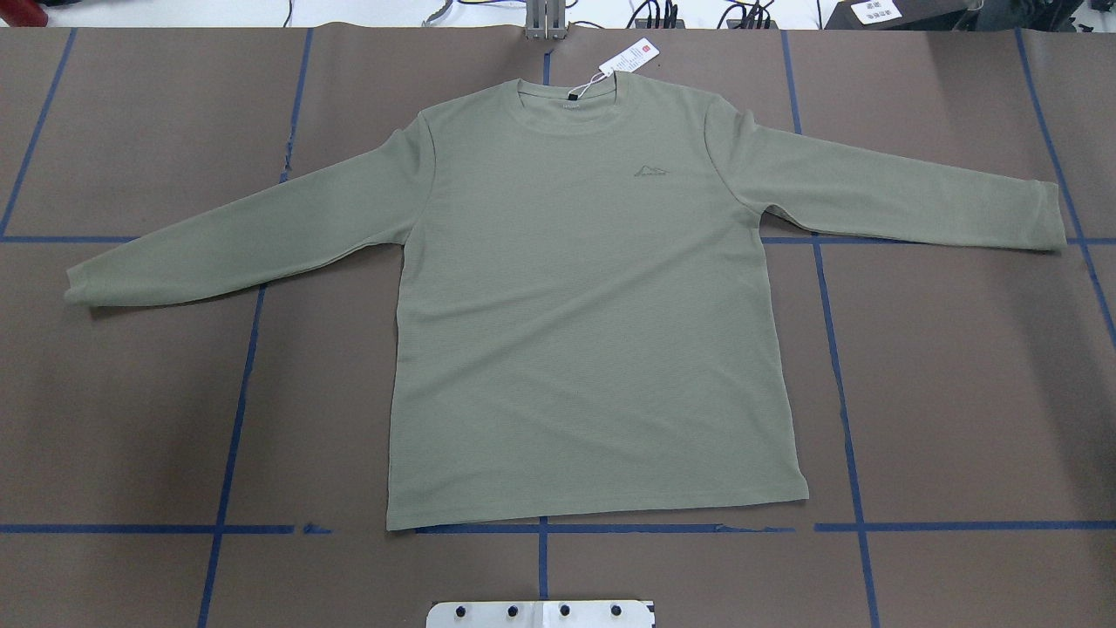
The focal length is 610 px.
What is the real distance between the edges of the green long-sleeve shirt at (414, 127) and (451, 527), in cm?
59.8
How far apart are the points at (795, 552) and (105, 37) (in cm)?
132.9
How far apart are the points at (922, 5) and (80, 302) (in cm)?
146.5
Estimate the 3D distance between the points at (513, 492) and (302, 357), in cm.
34.1
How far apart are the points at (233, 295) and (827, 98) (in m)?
0.960
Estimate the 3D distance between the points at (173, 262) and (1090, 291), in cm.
132.0
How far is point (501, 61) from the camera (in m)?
1.019
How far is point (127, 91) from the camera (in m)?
0.982
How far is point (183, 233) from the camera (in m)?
0.894
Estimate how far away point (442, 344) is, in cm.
84.0
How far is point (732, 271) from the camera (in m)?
0.883
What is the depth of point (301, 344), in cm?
83.4
